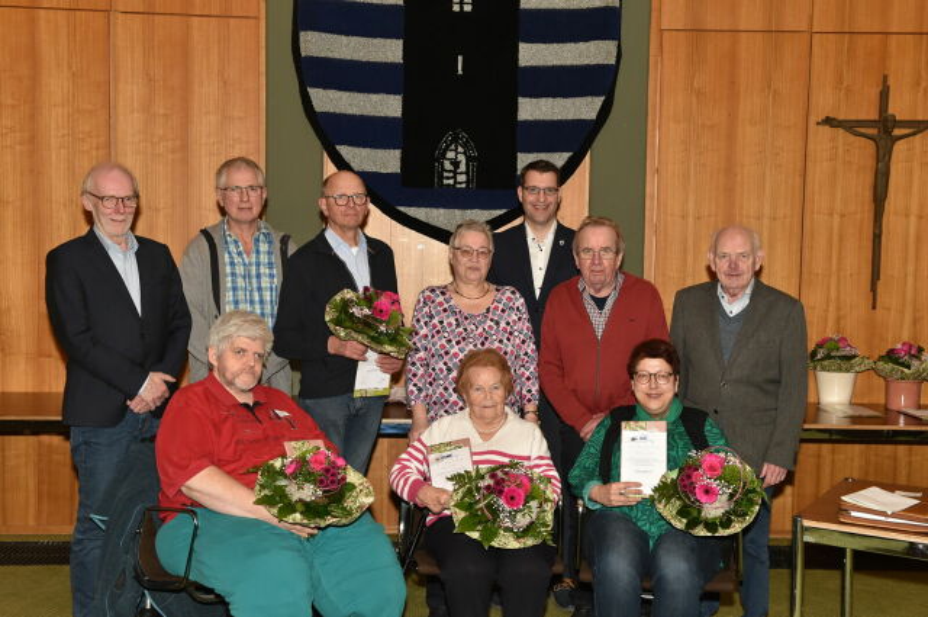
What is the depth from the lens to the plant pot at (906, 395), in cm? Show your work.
Opposite edges: (885, 395), (921, 395)
Real size parallel to the image plane ≈ 20.7 cm
Size in the image = 921 - 885 = 36 px
Focal length ≈ 920 px
Distance from the camera = focal length × real size / size in the image = 920 × 20.7 / 36 = 529.0 cm
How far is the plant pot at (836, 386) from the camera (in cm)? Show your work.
Opposite edges: (814, 374), (857, 374)
Real size parallel to the image plane ≈ 25.3 cm
Size in the image = 857 - 814 = 43 px
Distance from the camera = focal length × real size / size in the image = 920 × 25.3 / 43 = 541.3 cm
